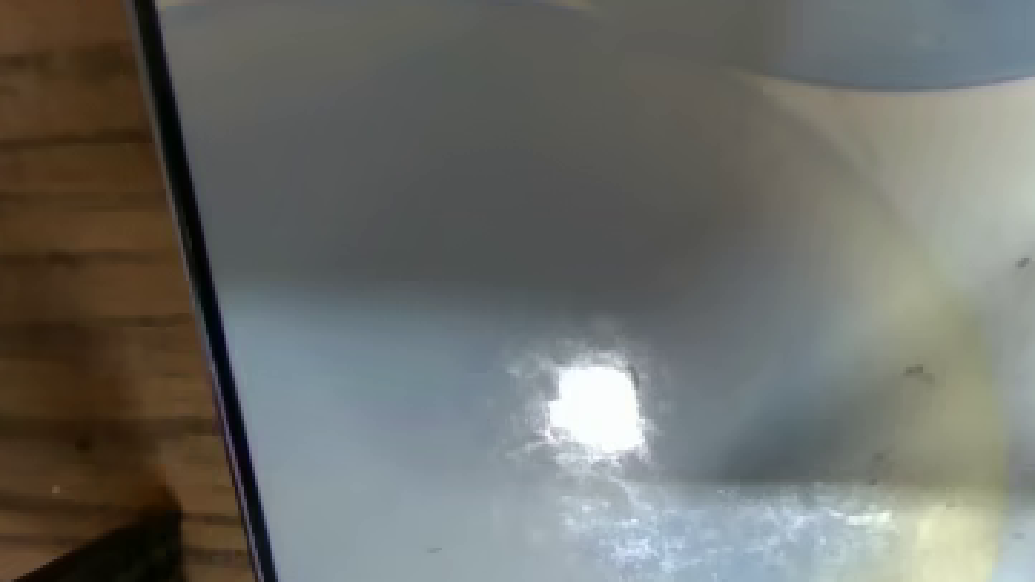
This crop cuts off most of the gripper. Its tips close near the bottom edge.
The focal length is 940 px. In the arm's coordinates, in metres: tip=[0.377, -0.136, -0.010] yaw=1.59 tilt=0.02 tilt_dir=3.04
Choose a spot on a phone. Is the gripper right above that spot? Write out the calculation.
Phone: pixel (692, 44)
Going straight down, the gripper lands at: (618, 578)
Gap right in the picture ≈ 0.005 m
Gap up in the picture ≈ 0.056 m
Picture right, in the arm's axes = (cos(yaw), sin(yaw)) = (cos(1.59), sin(1.59)) = (-0.019, 1.000)
Picture up, in the arm's axes = (-sin(yaw), cos(yaw)) = (-1.000, -0.019)
Move = gap right · picture right + gap up · picture up = 0.005 · (-0.019, 1.000) + 0.056 · (-1.000, -0.019) = (-0.056, 0.004) m
New position = tip + move = (0.377, -0.136) + (-0.056, 0.004) = (0.321, -0.132) m
Distance to move = √((-0.056)² + 0.004²) = 0.056 m
Lined up (within 0.02 m)? 0.056 ≥ 0.02, so no
